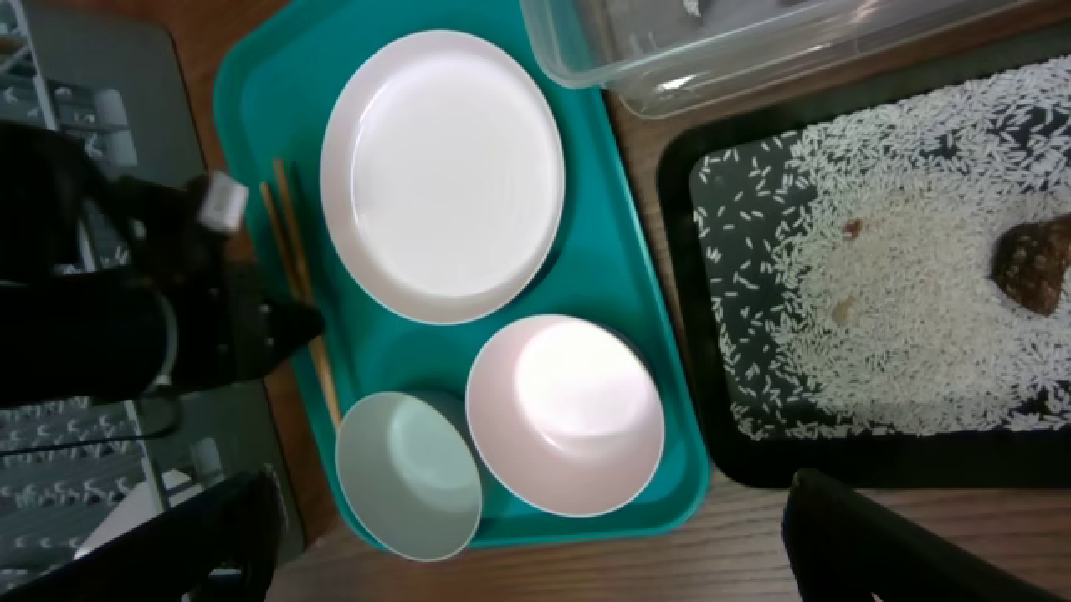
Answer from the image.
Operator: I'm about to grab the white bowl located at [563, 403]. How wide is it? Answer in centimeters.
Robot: 12.3
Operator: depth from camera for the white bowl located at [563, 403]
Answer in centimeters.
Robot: 35.2
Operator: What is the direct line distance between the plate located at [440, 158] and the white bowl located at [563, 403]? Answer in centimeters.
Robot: 18.2
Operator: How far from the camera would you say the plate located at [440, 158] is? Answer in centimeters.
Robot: 36.3
